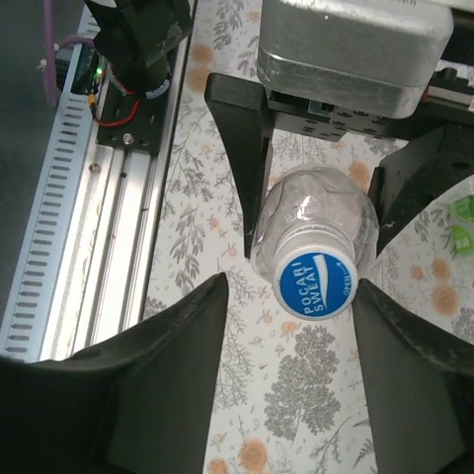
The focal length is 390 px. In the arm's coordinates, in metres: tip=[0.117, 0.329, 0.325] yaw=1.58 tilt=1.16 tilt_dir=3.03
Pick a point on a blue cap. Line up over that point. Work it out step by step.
Blue cap: at (316, 281)
Going straight down, the gripper lands at: (288, 285)
Error right in the image ≈ 0.005 m
Error up in the image ≈ -0.002 m
Image right, in the arm's axes = (cos(yaw), sin(yaw)) = (cos(1.58), sin(1.58)) = (-0.009, 1.000)
Image up, in the arm's axes = (-sin(yaw), cos(yaw)) = (-1.000, -0.009)
Move = error right × image right + error up × image up = 0.005 × (-0.009, 1.000) + (-0.002) × (-1.000, -0.009) = (0.002, 0.005) m
Target = tip + move = (0.117, 0.329) + (0.002, 0.005) = (0.119, 0.334) m
Distance to move = √(0.002² + 0.005²) = 0.005 m
Already lined up (within 0.02 m)? 0.005 < 0.02, so yes
